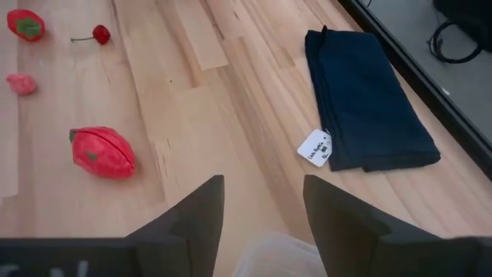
(1) Tap the red toy fruit located at (x=101, y=149) on its left side, camera view. Does the red toy fruit located at (x=101, y=149) end up closer or farther, relative to the red pepper located at (x=24, y=22)?
Solution: farther
(2) In the image, which direction should the white tag located at (x=315, y=149) be nudged to increase its distance from the red toy fruit located at (x=101, y=149), left or right?
Solution: right
(3) If the red pepper located at (x=24, y=22) and the white tag located at (x=315, y=149) swapped places, would the red pepper located at (x=24, y=22) end up farther left in the picture?
Solution: no
(4) For a loop over y counting up from 0 in top-left-origin pixel coordinates, which is reached first, the red pepper located at (x=24, y=22) or the white tag located at (x=315, y=149)?
Solution: the red pepper
